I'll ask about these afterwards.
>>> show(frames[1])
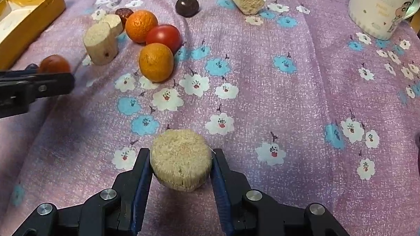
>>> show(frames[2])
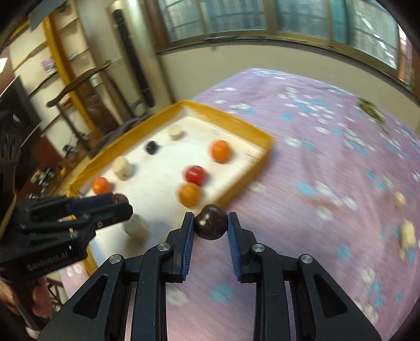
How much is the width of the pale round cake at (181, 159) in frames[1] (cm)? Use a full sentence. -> The physical width of the pale round cake at (181, 159) in frames[1] comes out to 3.1 cm.
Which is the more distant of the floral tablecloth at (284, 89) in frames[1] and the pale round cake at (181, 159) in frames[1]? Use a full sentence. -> Comparing how far the floral tablecloth at (284, 89) in frames[1] and the pale round cake at (181, 159) in frames[1] are from the camera, the farther is the floral tablecloth.
